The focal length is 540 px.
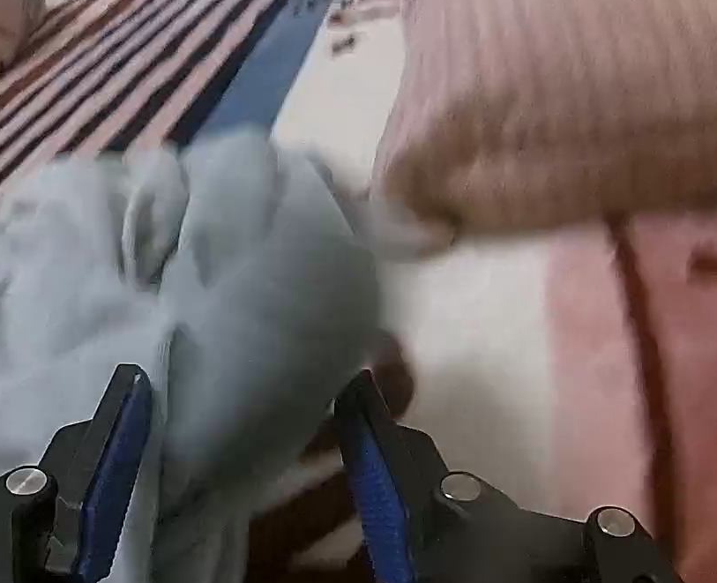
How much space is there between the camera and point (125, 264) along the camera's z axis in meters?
0.17

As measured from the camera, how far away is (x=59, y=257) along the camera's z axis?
175mm

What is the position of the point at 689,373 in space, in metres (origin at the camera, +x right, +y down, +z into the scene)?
(0.114, 0.029, 0.160)

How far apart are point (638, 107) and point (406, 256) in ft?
0.39

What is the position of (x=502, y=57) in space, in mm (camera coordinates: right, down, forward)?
(63, -93, 204)

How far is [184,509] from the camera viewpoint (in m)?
0.12

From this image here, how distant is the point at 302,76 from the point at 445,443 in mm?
348

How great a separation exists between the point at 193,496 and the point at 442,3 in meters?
0.26

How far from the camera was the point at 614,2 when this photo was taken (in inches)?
7.44

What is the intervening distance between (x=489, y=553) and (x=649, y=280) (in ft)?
0.52

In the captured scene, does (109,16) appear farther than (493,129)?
Yes

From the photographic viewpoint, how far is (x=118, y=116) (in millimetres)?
463

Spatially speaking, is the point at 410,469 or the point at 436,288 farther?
the point at 436,288

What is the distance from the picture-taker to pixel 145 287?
0.533 feet

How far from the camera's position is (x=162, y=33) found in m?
0.67

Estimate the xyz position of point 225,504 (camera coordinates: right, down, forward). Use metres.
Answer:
(-0.031, 0.055, 0.128)

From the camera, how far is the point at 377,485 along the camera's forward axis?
8.7 cm

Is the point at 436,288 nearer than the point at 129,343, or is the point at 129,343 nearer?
the point at 129,343

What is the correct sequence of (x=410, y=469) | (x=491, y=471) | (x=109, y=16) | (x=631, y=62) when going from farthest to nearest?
(x=109, y=16) → (x=631, y=62) → (x=491, y=471) → (x=410, y=469)

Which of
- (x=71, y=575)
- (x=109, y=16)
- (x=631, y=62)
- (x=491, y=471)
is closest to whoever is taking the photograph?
(x=71, y=575)

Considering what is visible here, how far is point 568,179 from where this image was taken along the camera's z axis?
0.682 feet

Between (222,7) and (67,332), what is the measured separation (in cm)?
68.8

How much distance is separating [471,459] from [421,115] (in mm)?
136
